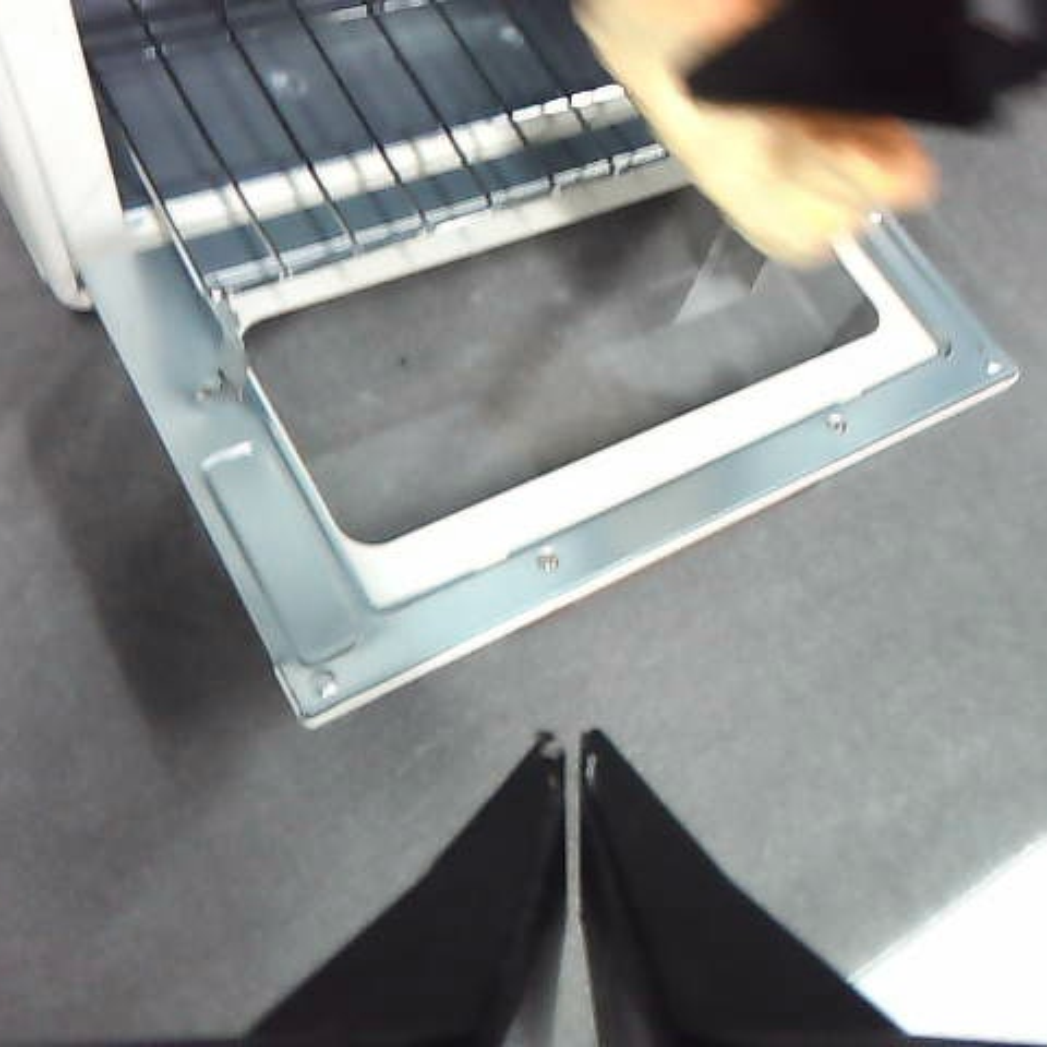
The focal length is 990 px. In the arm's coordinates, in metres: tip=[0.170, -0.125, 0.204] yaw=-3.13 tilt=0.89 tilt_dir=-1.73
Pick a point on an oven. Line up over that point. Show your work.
Oven: at (459, 365)
Spot straight below the gripper: (451, 921)
Error right in the image ≈ -0.010 m
Error up in the image ≈ 0.194 m
Image right, in the arm's axes = (cos(yaw), sin(yaw)) = (cos(-3.13), sin(-3.13)) = (-1.000, -0.012)
Image up, in the arm's axes = (-sin(yaw), cos(yaw)) = (0.012, -1.000)
Move = error right × image right + error up × image up = -0.010 × (-1.000, -0.012) + 0.194 × (0.012, -1.000) = (0.012, -0.194) m
Target = tip + move = (0.170, -0.125) + (0.012, -0.194) = (0.182, -0.319) m
Distance to move = √(0.012² + (-0.194)²) = 0.194 m
Lined up before the move (within 0.02 m)? 0.194 ≥ 0.02, so no
